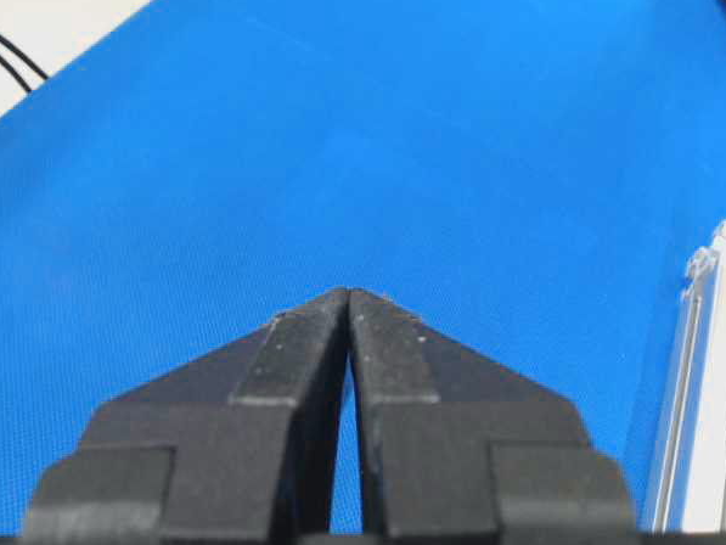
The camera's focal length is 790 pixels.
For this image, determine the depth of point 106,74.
about 33.1 cm

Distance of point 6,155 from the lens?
about 29.4 cm

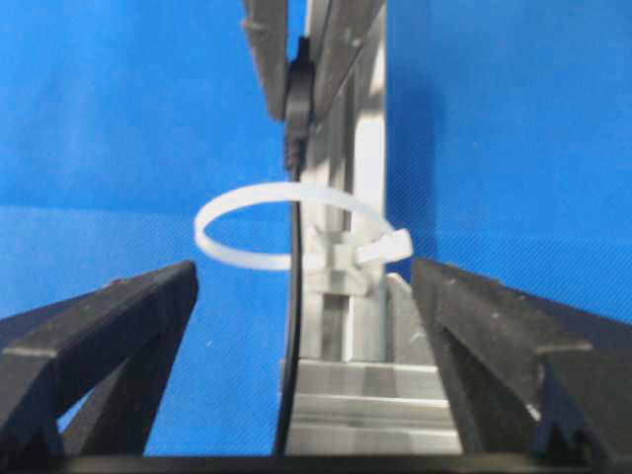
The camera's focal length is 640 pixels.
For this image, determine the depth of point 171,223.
about 23.2 cm

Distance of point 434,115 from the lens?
about 25.3 cm

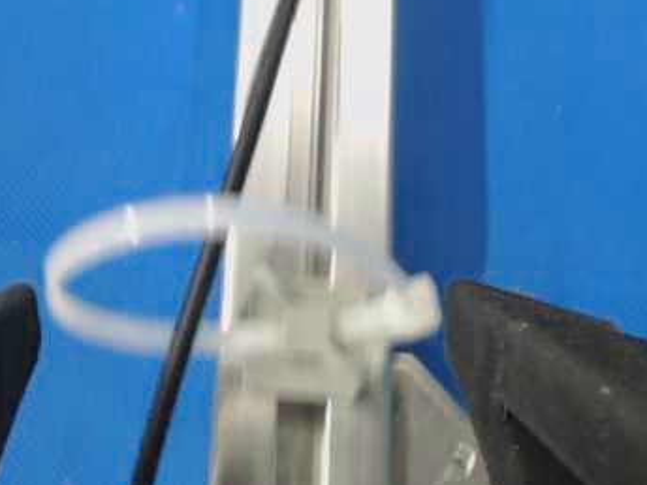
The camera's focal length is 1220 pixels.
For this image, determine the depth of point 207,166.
about 24.7 cm

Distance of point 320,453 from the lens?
about 19.6 cm

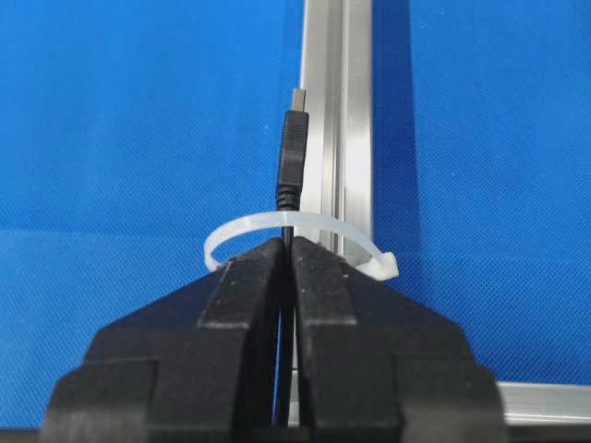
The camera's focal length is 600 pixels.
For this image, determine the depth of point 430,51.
about 28.8 cm

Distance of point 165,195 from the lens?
about 25.0 cm

